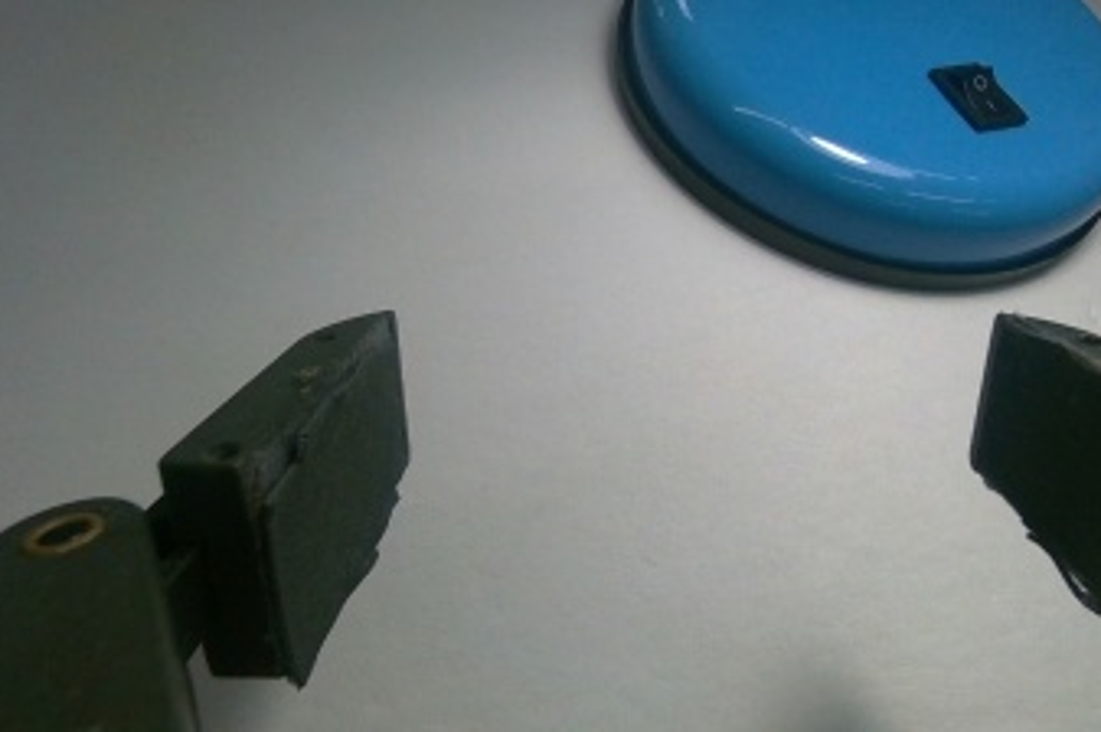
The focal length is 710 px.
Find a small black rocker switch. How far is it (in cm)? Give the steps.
Position in the image: (981, 96)
Edges: (952, 65), (1008, 130)
Span in the image = sqrt((1008 - 952)**2 + (130 - 65)**2) = 86 px
Physical span ~ 2.2 cm
Depth = focal length * physical span / span in the image = 710 * 2.2 / 86 = 18.2 cm
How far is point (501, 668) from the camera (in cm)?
11.2
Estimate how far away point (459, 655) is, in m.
0.112
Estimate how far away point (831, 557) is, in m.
0.130
